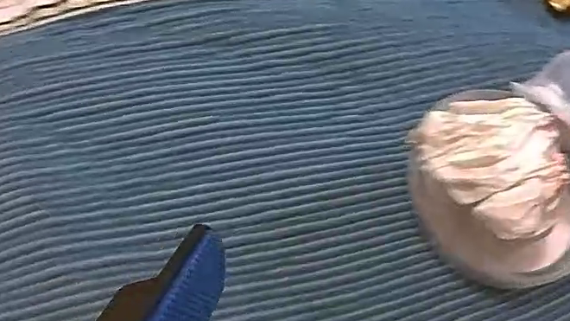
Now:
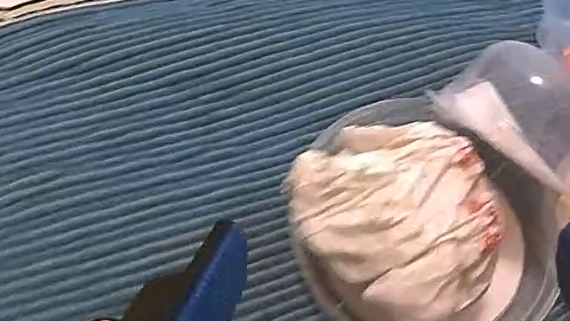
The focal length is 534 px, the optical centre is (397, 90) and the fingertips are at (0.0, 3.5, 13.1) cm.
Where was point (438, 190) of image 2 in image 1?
[530, 142]
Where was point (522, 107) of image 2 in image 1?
out of view
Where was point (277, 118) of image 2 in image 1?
[393, 97]
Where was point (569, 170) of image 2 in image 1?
out of view
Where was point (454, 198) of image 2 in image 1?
[540, 149]
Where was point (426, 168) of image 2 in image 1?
[522, 126]
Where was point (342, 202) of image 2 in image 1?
[461, 146]
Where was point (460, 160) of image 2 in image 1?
[544, 125]
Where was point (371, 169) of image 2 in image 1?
[485, 122]
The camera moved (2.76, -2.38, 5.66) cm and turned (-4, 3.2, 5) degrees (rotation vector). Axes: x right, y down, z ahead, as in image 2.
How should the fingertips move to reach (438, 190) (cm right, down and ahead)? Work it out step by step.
In image 1: (530, 142)
Lens distortion: small
Corrected for the turn = (530, 142) rotated by (4, -3.2, -5) degrees = (501, 94)
Disparity in y = 94 - 190 = -96 px
Pixels from centre = 94 - 90 = 4 px
Depth = (focal length · move down - pixels from centre · move ahead) / disparity = (534 · (-2.38) - 4 · 5.66) / (-96) = (-1270.92 - 22.64) / (-96) = -1293.56 / (-96) = 13.5 cm
Right of the camera = (x - centre x) · depth / focal length = (438 - 397) · 13.5 / 534 = 1.0 cm
Down from the camera = (y - centre y) · depth / focal length = (190 - 90) · 13.5 / 534 = 2.5 cm
Offset = (right, down, depth) - fingertips = (1.0, 2.5, 13.5) - (0.0, 3.5, 13.1) = (1.0, -1.0, 0.4) cm
Would closing now pinch that exact spot? maybe
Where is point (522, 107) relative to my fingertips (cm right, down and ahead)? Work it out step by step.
In image 1: out of view, so can't triangulate
Depth by eye ≈ 16.4 cm
Right of the camera = (x - centre x) · depth / focal length = (522 - 397) · 16.4 / 534 = 3.8 cm
Down from the camera = (y - centre y) · depth / focal length = (107 - 90) · 16.4 / 534 = 0.5 cm
Offset = (right, down, depth) - fingertips = (3.8, 0.5, 16.4) - (0.0, 3.5, 13.1) = (3.8, -3.0, 3.3) cm
Would closing now pinch that exact spot? no
